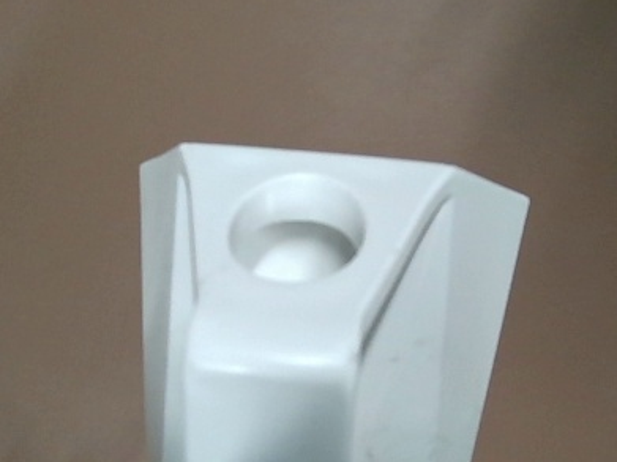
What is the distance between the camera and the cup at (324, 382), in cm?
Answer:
roughly 10 cm
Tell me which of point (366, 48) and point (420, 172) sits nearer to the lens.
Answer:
point (420, 172)
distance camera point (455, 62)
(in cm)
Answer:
roughly 55 cm
